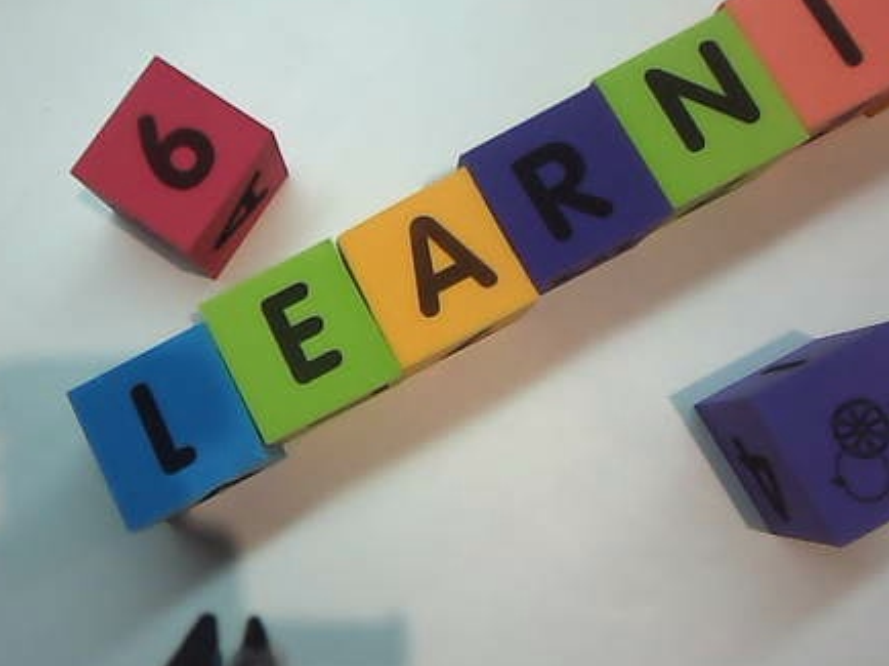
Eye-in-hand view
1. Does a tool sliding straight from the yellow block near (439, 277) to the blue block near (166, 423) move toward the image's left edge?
Yes
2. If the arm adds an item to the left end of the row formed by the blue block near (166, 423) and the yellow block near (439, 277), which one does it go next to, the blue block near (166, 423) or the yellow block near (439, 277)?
The blue block
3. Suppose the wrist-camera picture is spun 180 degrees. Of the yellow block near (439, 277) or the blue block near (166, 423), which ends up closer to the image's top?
The blue block
